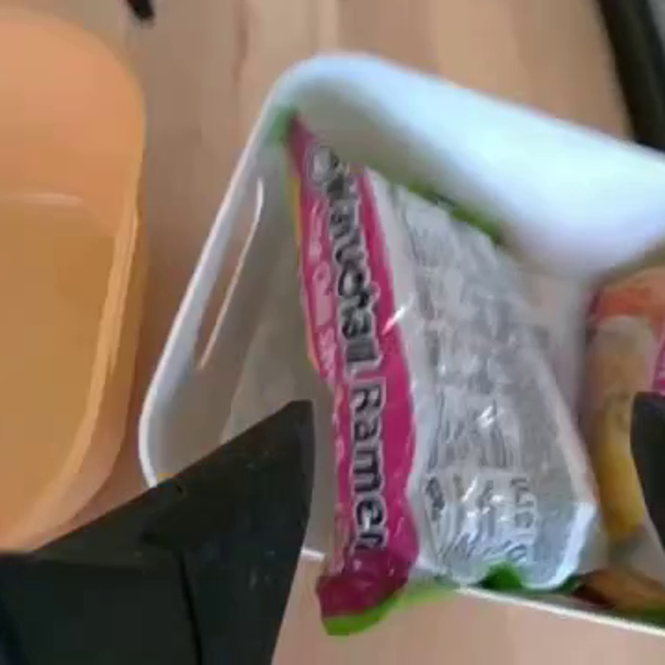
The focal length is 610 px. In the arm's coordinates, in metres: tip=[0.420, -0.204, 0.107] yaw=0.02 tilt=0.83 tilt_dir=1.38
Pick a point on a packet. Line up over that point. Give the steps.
Packet: at (468, 497)
Going straight down, the gripper lands at: (415, 478)
Offset right in the picture ≈ 0.016 m
Offset up in the picture ≈ -0.003 m
Picture right, in the arm's axes = (cos(yaw), sin(yaw)) = (cos(0.02), sin(0.02)) = (1.000, 0.020)
Picture up, in the arm's axes = (-sin(yaw), cos(yaw)) = (-0.020, 1.000)
Move = offset right × picture right + offset up × picture up = 0.016 × (1.000, 0.020) + (-0.003) × (-0.020, 1.000) = (0.016, -0.003) m
New position = tip + move = (0.420, -0.204) + (0.016, -0.003) = (0.436, -0.207) m
Length of the move = √(0.016² + (-0.003)²) = 0.016 m
Lined up before the move (within 0.02 m)? 0.016 < 0.02, so yes
